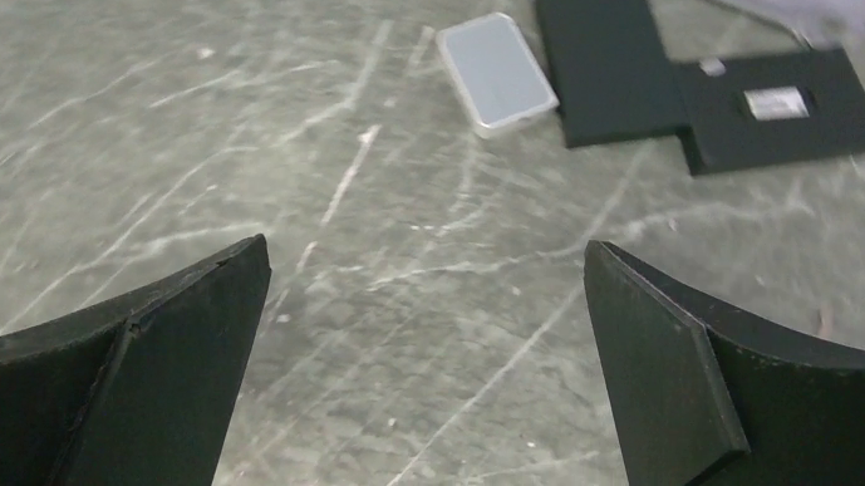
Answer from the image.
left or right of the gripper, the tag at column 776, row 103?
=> right
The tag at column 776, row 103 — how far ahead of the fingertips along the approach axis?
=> about 26.2 cm
